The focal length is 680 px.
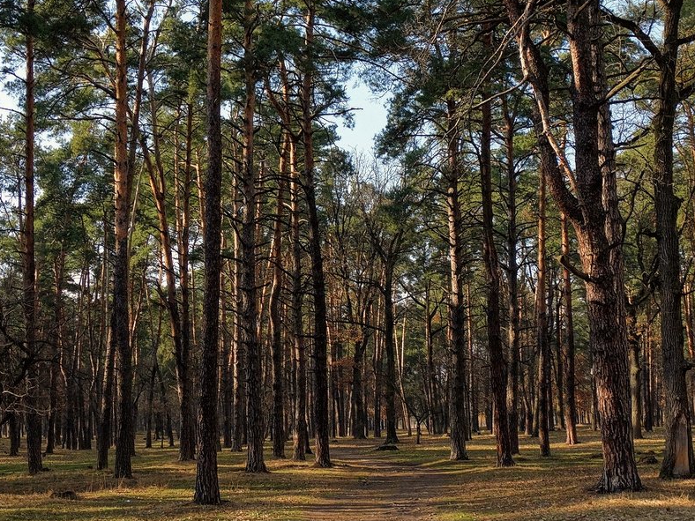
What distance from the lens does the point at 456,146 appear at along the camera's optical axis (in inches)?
821

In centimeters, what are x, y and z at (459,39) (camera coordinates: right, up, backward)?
(228, 453, -1379)

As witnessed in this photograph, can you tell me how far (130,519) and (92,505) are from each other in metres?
2.31

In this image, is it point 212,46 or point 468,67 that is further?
point 468,67

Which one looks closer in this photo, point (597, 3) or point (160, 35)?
point (597, 3)

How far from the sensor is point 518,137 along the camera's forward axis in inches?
970

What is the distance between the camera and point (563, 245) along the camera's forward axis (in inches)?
1074

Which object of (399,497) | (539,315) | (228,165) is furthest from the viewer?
(228,165)

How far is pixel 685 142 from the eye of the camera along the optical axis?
27.3m

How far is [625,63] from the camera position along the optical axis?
14661 millimetres

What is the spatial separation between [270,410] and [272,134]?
27060 mm

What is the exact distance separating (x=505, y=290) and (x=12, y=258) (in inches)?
1088

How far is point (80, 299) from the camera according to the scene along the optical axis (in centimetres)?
4003

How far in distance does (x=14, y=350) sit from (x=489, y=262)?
20.6 meters

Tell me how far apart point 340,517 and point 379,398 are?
137ft

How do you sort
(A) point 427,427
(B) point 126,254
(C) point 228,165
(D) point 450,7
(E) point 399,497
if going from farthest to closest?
(A) point 427,427
(C) point 228,165
(B) point 126,254
(E) point 399,497
(D) point 450,7

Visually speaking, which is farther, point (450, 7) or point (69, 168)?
point (69, 168)

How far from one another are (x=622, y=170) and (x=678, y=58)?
5.88 m

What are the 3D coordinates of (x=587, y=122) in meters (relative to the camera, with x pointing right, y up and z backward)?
(4.19, 2.40, -11.76)

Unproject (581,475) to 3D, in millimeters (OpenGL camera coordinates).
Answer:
(5319, -4882, -15563)

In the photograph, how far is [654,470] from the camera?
15.5m

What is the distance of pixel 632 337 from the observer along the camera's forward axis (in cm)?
2459

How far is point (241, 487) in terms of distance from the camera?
1602cm
